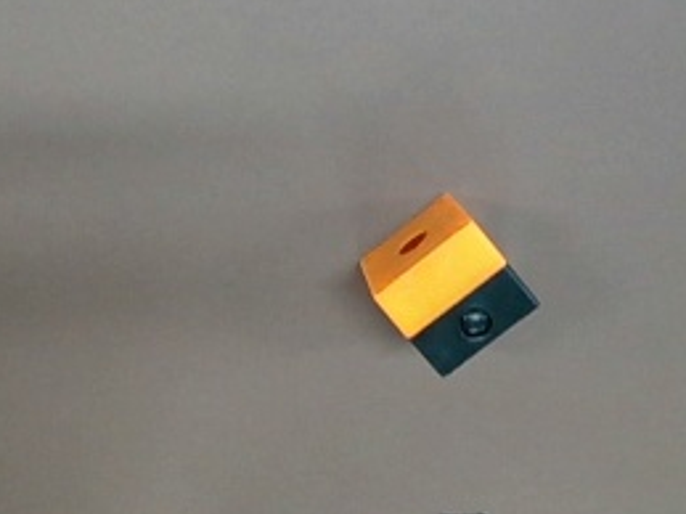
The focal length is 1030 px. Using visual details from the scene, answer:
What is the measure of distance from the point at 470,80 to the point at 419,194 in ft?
0.253

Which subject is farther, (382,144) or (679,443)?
(679,443)

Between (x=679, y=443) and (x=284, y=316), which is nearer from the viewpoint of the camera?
(x=284, y=316)

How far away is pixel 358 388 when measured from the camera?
0.688m

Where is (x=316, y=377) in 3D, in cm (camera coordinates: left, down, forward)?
(1.9, 7.8, 68.4)

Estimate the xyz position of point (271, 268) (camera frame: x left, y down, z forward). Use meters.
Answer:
(0.047, 0.007, 0.660)

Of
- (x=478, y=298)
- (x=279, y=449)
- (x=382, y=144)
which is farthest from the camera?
(x=279, y=449)

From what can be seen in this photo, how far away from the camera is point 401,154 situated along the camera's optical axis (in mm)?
647

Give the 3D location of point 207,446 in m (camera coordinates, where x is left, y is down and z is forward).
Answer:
(0.091, 0.125, 0.691)

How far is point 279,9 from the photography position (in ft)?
2.014

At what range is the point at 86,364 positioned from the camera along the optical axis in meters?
0.667

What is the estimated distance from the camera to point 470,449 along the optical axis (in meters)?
0.708

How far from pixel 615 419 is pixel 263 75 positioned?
0.324 meters

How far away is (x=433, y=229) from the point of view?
2.045 ft

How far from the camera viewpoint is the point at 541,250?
2.210 ft

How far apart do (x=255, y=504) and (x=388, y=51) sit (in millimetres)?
314

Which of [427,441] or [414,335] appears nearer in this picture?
[414,335]

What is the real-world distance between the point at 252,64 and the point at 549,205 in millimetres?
206

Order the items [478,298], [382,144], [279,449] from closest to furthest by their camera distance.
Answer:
[478,298]
[382,144]
[279,449]

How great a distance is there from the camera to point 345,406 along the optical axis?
2.267 feet

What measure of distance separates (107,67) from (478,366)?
0.307 meters

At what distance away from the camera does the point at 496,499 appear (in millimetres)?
720

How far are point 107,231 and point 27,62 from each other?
11.8cm
